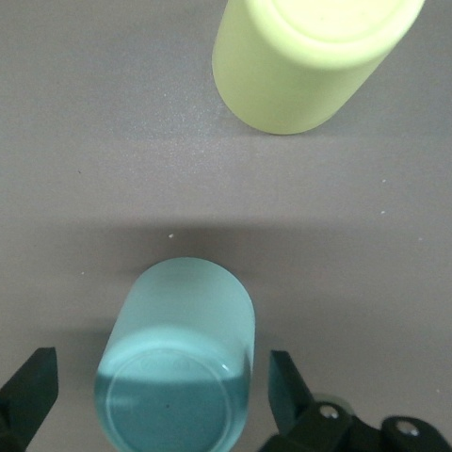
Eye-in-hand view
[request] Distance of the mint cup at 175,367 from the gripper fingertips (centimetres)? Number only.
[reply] 4.3
